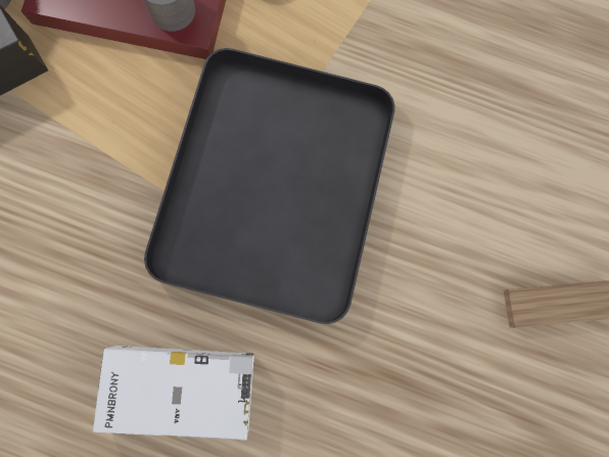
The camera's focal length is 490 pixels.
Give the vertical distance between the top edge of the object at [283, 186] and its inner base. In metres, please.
0.018 meters
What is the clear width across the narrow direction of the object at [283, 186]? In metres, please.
0.165 meters
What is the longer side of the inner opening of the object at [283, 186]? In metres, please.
0.204 meters
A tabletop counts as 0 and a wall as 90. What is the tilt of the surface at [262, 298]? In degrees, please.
0°
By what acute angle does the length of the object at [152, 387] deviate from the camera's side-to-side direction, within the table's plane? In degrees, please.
3°
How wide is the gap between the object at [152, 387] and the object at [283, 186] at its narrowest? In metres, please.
0.036 meters
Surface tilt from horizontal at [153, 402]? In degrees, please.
0°
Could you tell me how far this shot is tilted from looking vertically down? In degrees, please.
9°
